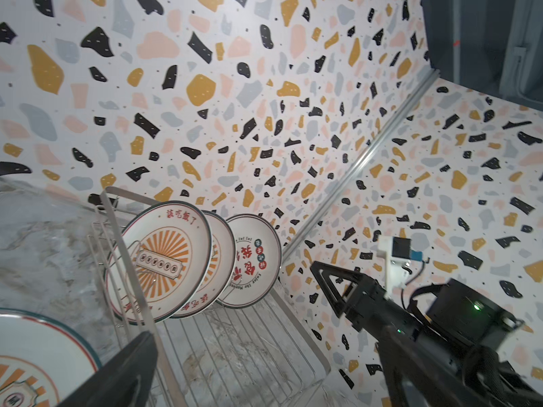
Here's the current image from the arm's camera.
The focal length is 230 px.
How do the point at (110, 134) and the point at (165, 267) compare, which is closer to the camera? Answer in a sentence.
The point at (165, 267) is nearer.

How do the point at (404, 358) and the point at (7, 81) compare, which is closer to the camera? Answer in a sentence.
The point at (404, 358) is nearer.

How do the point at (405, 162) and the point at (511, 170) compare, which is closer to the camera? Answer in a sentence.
The point at (511, 170) is nearer.

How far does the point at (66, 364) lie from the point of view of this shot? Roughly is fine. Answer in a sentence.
It's 22 cm away.

